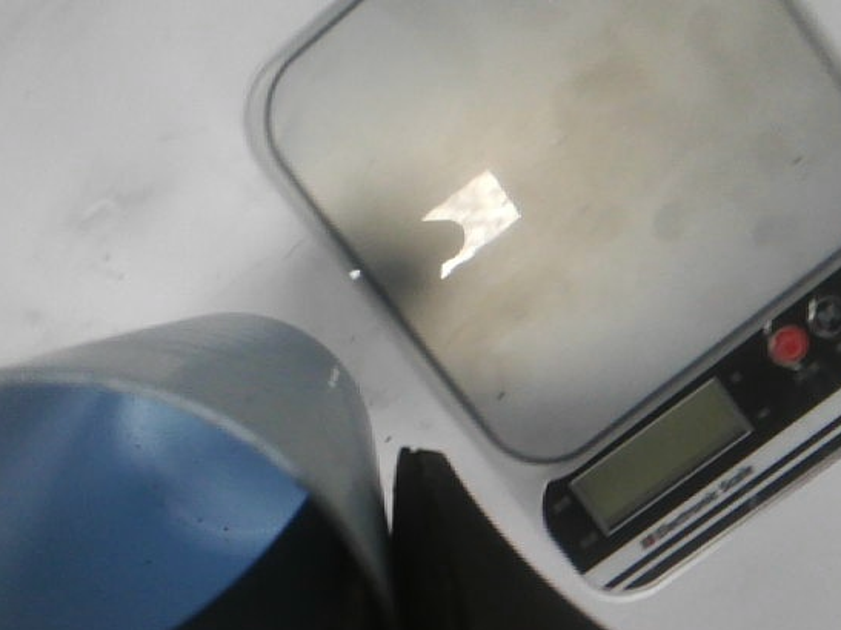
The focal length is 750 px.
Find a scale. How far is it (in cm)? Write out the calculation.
Location: (606, 203)
Edges: (420, 351), (827, 55)
Apparent span = √((827 − 420)² + (351 − 55)²) = 503 px
Actual span ≈ 13.9 cm
Distance from the camera = focal length × actual span / apparent span = 750 × 13.9 / 503 = 20.7 cm
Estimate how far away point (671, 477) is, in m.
0.24
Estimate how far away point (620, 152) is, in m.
0.21
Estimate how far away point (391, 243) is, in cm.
21.4
